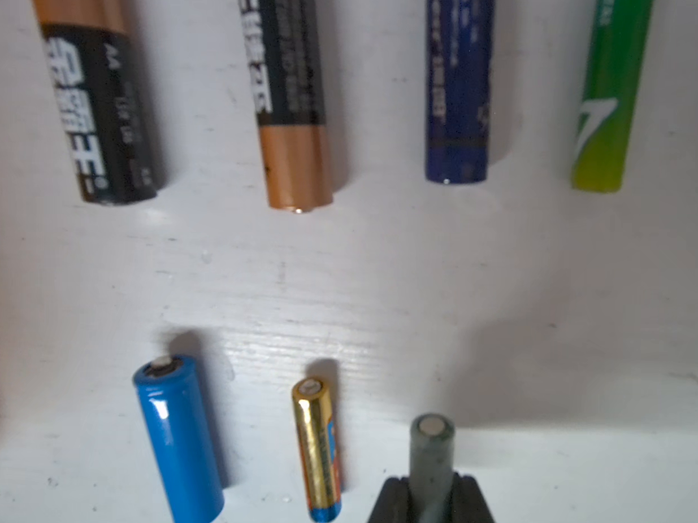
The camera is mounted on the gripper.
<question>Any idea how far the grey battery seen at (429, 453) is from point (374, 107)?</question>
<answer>I get 3 in.</answer>
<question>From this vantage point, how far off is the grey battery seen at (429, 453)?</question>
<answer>I'd say 3 in.</answer>
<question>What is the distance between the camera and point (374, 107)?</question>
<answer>Roughly 3 in.</answer>
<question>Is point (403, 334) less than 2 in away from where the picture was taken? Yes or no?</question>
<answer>no</answer>
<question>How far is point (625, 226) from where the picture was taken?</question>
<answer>Roughly 3 in.</answer>
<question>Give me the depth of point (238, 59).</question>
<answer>4 in from the camera.</answer>
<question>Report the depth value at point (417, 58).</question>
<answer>Looks like 3 in.</answer>
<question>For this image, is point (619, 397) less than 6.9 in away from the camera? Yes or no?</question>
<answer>yes</answer>
